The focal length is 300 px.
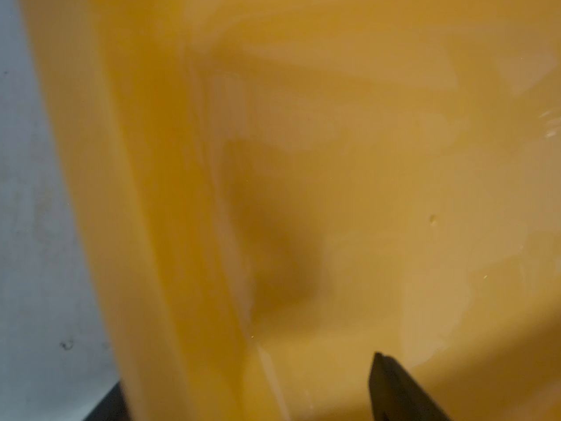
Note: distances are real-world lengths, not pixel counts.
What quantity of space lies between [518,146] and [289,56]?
0.115 metres

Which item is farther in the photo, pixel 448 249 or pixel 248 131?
pixel 448 249

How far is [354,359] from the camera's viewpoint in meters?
0.126

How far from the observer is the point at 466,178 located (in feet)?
0.426

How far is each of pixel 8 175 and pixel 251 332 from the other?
0.312ft

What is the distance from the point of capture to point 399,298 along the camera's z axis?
12.8 centimetres

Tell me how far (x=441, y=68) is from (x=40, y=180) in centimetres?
15.6

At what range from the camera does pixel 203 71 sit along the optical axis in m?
0.102

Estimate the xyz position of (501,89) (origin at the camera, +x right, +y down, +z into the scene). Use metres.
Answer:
(0.101, -0.052, 0.134)

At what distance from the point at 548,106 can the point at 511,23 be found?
1.64 inches

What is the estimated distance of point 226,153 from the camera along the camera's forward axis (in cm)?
10.8

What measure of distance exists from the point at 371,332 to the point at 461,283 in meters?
0.047

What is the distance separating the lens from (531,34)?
5.39 inches

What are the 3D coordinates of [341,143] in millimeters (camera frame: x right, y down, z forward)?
(24, -25, 116)

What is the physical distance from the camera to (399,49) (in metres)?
0.119

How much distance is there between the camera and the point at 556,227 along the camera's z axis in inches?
5.73

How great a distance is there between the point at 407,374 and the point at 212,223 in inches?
2.98

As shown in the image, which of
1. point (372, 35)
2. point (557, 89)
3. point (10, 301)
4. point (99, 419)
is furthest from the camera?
point (557, 89)

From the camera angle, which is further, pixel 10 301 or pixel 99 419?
pixel 10 301

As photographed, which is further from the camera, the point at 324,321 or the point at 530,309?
the point at 530,309

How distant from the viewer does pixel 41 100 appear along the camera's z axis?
0.308 ft

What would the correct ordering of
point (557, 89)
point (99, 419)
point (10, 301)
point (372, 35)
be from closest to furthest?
1. point (99, 419)
2. point (10, 301)
3. point (372, 35)
4. point (557, 89)

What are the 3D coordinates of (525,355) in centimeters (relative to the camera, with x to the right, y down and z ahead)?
(12.0, 6.7, 14.6)
